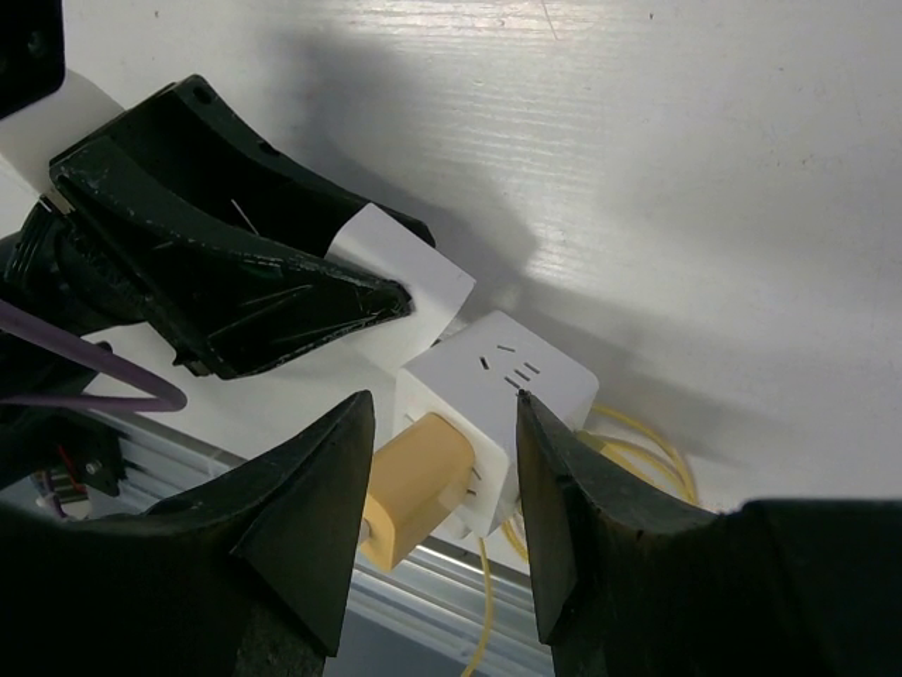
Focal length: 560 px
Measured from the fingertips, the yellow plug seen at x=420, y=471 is 5 cm away.
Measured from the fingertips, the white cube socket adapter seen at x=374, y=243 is 9 cm away.
